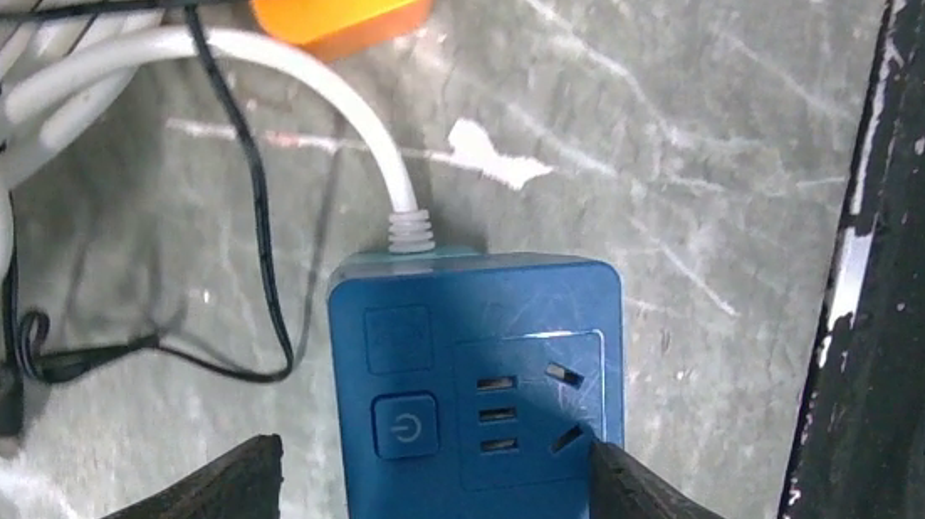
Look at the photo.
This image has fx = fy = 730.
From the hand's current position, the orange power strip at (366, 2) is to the left.
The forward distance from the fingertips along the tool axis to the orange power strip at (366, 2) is 11 cm.
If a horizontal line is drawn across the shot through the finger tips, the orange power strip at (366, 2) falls above it.
